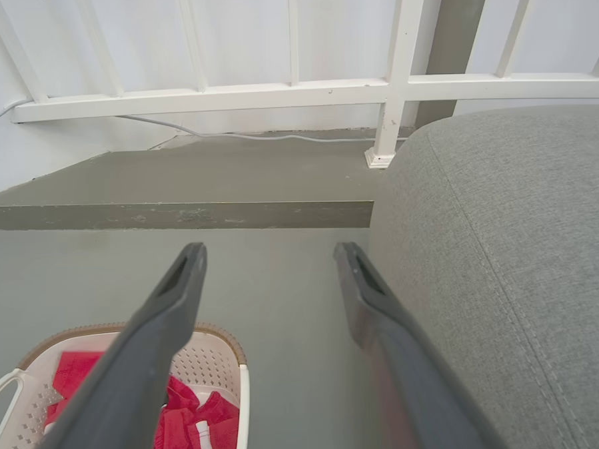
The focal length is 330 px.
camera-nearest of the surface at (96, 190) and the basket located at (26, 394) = The basket located at (26, 394).
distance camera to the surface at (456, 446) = 6 centimetres.
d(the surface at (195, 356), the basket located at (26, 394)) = 20 centimetres.
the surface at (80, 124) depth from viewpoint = 79 centimetres.
